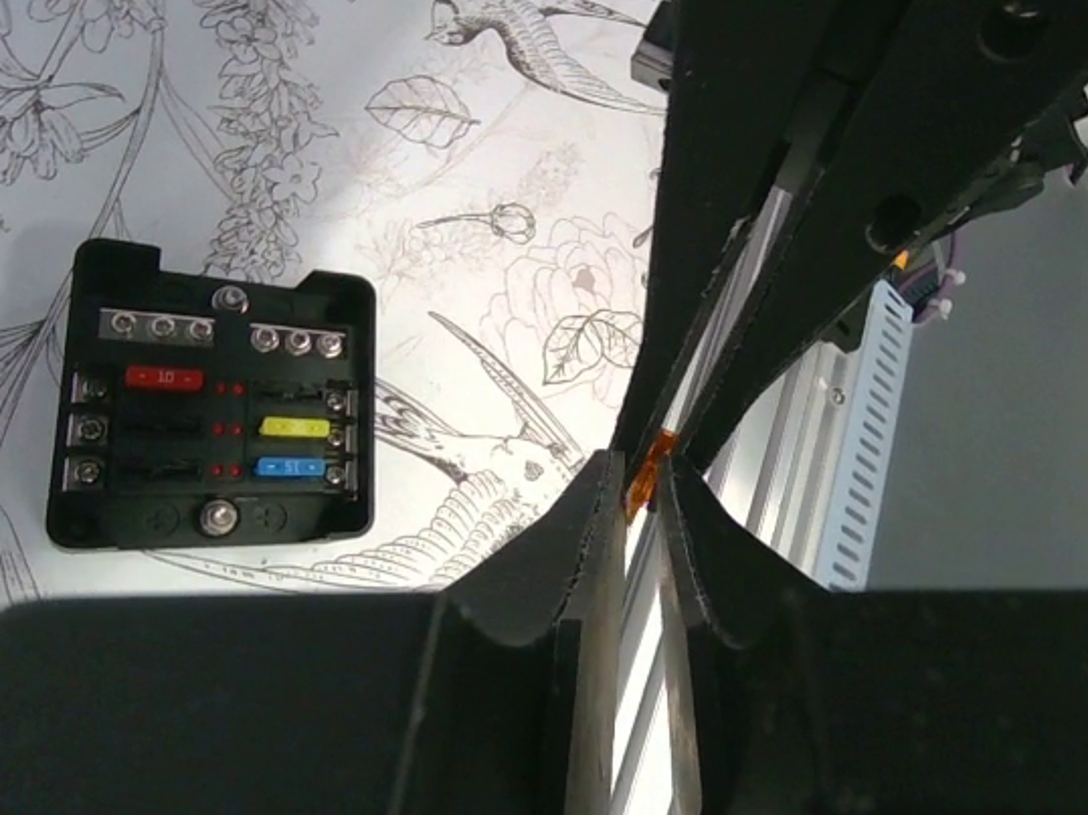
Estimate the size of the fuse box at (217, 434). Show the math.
Physical size: about 8.4 cm
Opposite edges: (206, 544), (234, 281)
Size in pixels = sqrt((234 - 206)^2 + (544 - 281)^2) = 264 px
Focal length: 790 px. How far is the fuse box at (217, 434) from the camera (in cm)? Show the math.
Distance = focal length * physical size / size in pixels = 790 * 8.4 / 264 = 25.1 cm
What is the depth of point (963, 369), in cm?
53.3
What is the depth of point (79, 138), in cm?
25.8
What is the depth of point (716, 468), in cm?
38.9
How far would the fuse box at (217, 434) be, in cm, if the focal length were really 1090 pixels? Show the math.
Distance = focal length * physical size / size in pixels = 1090 * 8.4 / 264 = 34.7 cm
